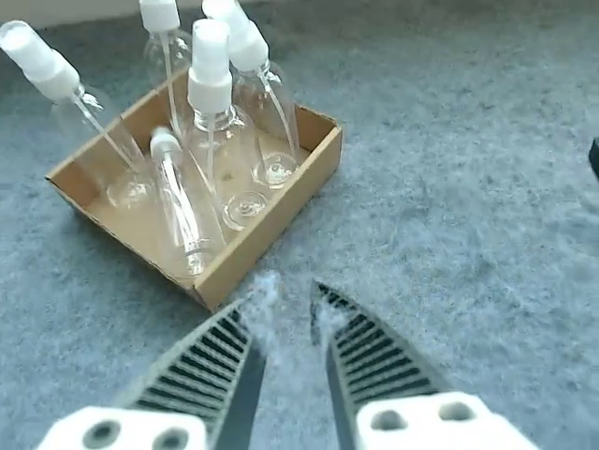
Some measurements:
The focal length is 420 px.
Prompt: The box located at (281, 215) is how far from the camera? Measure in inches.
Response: 10.7 in

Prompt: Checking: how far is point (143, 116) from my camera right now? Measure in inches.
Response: 12.8 in

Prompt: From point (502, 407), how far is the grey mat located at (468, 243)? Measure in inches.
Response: 3.9 in

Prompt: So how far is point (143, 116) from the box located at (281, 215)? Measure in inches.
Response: 5.6 in

